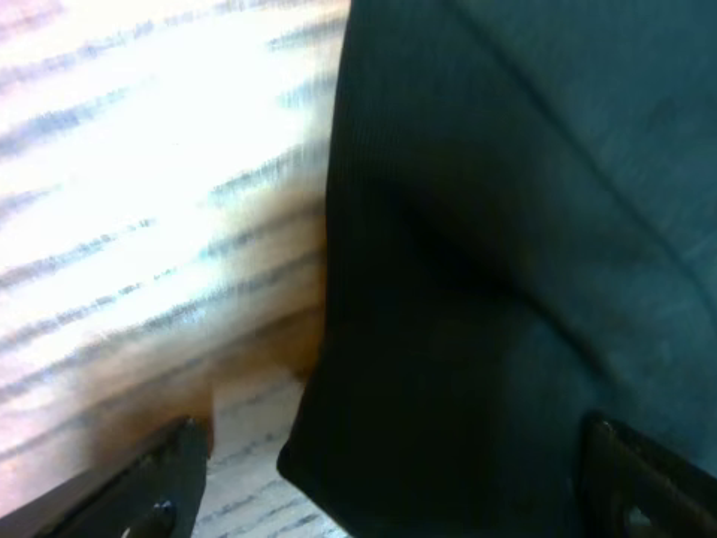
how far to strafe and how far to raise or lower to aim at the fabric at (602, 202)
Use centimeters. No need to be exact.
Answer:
Right 4 cm, up 4 cm
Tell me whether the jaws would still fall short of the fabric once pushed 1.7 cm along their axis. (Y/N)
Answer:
Y
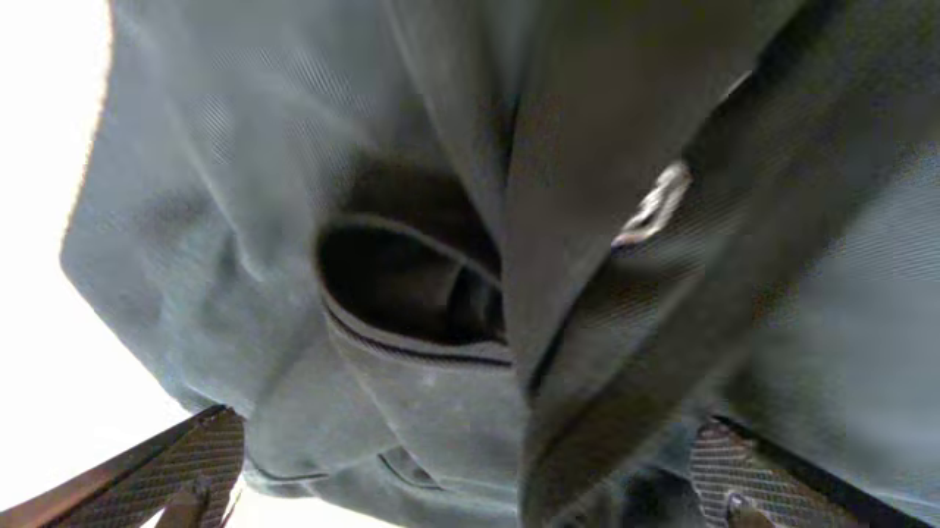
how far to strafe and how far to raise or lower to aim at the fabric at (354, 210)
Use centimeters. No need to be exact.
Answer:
Left 3 cm, up 3 cm
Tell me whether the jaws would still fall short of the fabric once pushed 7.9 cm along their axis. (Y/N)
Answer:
N
